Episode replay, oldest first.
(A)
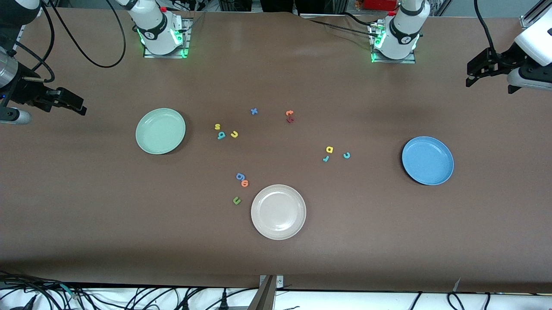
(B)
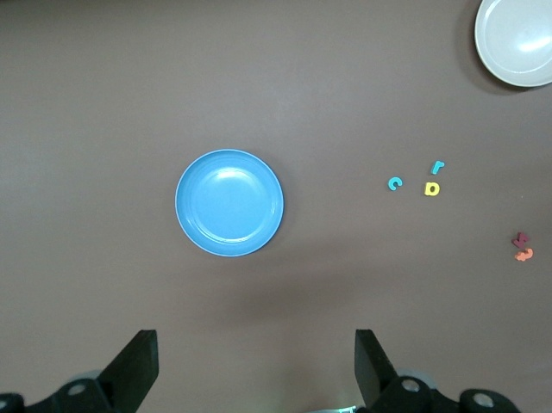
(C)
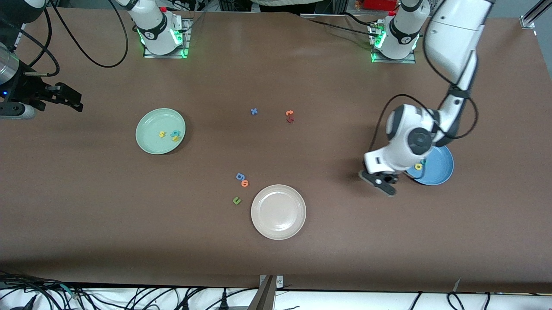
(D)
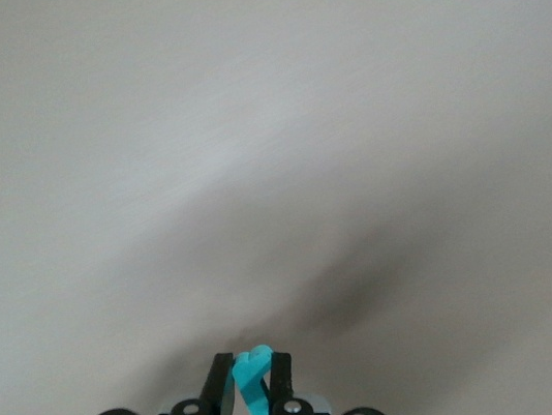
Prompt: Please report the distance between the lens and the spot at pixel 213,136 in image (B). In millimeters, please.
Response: 620

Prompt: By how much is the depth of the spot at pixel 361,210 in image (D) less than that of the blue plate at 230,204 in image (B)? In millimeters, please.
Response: 440

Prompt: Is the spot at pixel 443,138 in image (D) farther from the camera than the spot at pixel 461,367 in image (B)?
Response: no

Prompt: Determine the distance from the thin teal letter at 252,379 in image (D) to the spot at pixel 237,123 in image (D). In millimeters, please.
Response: 110

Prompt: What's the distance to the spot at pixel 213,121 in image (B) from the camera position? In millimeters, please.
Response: 616

